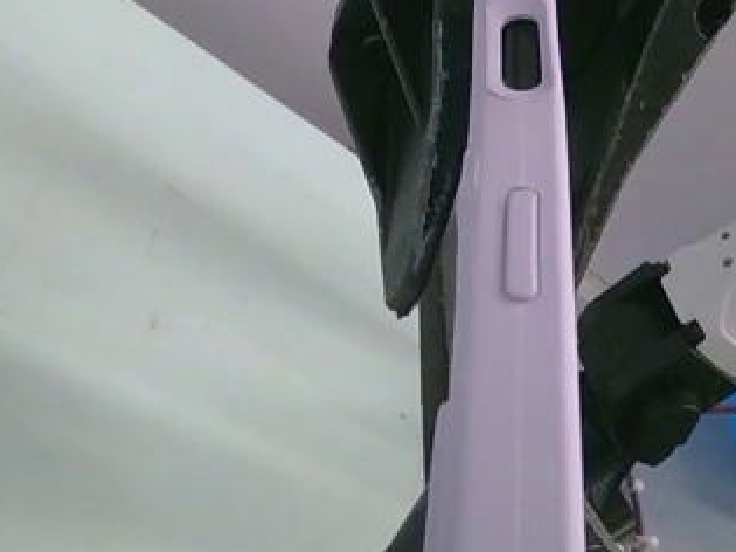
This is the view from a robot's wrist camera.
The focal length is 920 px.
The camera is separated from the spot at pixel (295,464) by 0.442 m.
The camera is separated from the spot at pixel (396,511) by 0.464 m.
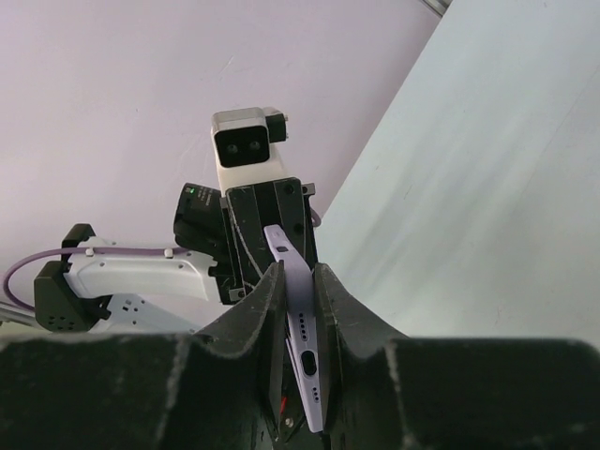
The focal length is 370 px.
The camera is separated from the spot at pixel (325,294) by 0.106 m.
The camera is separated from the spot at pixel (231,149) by 0.290 m.
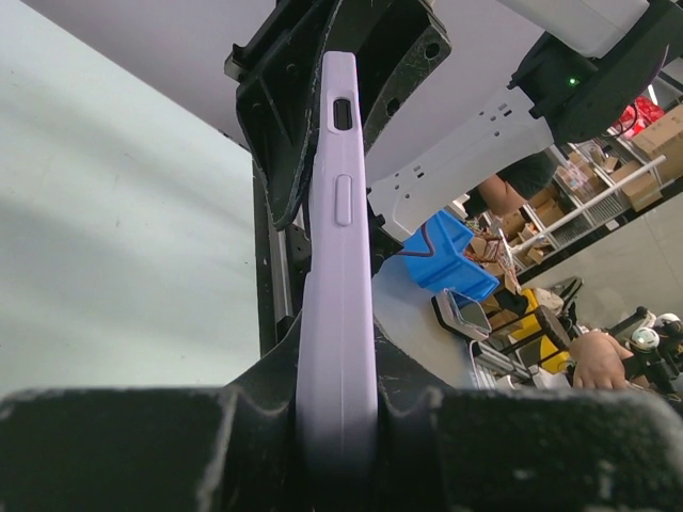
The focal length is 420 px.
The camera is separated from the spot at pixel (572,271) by 4.170 m.
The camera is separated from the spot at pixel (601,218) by 3.777 m.
